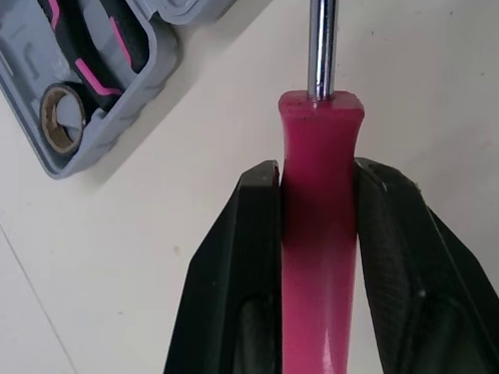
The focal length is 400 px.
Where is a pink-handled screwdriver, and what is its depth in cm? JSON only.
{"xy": [322, 117], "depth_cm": 8.6}
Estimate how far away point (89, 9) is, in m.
0.214
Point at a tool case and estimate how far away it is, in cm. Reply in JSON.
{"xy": [12, 53], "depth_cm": 25.1}
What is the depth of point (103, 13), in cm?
20.8
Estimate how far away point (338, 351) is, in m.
0.101
